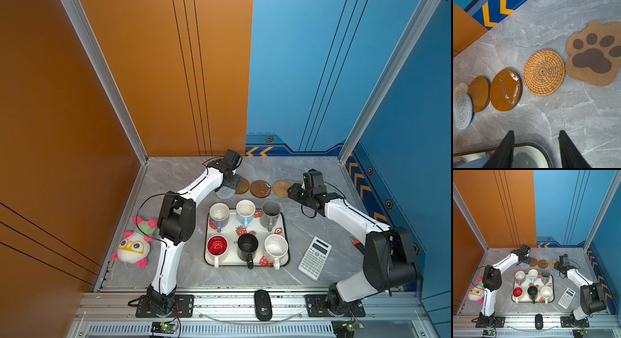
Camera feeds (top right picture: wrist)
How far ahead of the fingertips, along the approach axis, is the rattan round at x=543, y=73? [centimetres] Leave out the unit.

15

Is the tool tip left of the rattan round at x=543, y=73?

yes

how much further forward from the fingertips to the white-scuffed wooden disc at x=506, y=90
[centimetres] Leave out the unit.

16

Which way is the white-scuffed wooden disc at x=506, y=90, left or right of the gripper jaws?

left

